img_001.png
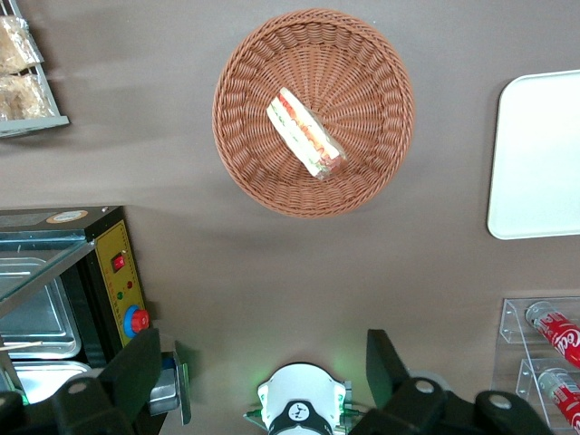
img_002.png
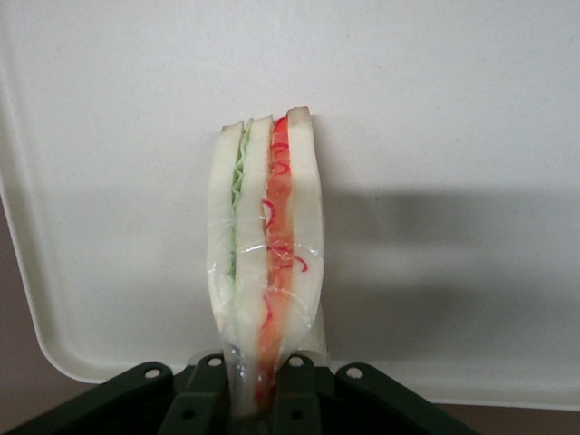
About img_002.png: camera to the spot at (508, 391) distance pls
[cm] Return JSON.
{"estimate_cm": 22.1}
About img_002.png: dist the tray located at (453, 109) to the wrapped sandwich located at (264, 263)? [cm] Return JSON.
{"estimate_cm": 12.7}
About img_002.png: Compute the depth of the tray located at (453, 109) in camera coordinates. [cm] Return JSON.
{"estimate_cm": 18.2}
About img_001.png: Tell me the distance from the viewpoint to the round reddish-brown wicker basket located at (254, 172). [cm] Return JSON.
{"estimate_cm": 57.3}
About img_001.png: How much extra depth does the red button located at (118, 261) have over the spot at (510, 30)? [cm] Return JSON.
{"estimate_cm": 10.5}
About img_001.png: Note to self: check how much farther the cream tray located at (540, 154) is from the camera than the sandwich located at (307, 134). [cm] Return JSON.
{"estimate_cm": 8.6}
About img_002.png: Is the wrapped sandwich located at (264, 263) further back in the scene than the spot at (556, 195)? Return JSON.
{"estimate": false}
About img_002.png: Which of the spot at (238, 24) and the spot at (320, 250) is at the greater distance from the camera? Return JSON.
{"estimate": "spot at (238, 24)"}
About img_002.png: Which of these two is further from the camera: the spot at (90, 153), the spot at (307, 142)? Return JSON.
{"estimate": "spot at (90, 153)"}
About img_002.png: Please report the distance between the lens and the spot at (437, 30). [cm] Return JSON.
{"estimate_cm": 17.4}
